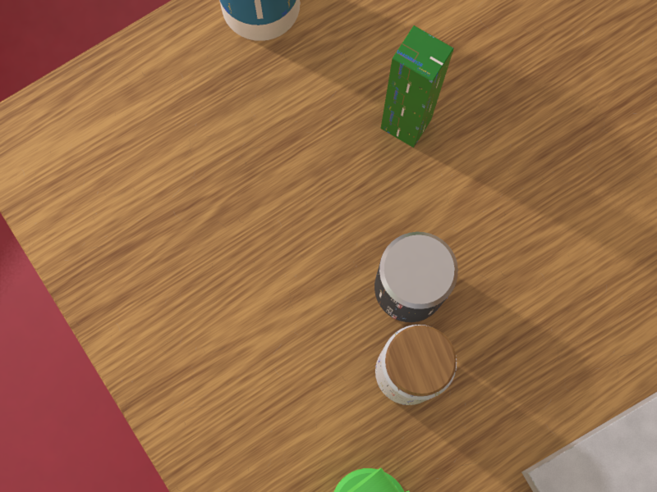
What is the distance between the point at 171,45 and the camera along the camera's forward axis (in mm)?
1047

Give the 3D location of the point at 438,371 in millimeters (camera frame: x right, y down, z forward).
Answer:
(97, 111, 830)

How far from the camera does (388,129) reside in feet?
3.330

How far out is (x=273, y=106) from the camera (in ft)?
3.387

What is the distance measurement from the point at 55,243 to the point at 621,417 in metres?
0.608

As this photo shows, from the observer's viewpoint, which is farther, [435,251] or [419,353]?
[435,251]

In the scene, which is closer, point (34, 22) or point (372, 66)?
point (372, 66)

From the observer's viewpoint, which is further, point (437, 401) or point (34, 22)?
point (34, 22)

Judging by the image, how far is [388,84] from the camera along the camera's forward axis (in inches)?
35.40

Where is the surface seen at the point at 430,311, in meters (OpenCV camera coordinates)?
(0.099, 0.063, 0.914)

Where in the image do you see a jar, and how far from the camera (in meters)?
[415,365], 0.831 meters

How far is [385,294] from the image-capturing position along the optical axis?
900 millimetres

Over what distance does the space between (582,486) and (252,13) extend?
0.582 meters

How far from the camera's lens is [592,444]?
36.44 inches

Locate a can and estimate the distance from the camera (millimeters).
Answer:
[415,276], 882 millimeters

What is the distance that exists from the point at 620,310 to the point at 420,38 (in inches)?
14.45

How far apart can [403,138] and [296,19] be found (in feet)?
0.607

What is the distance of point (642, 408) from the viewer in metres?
0.933

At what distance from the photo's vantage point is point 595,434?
0.928 m
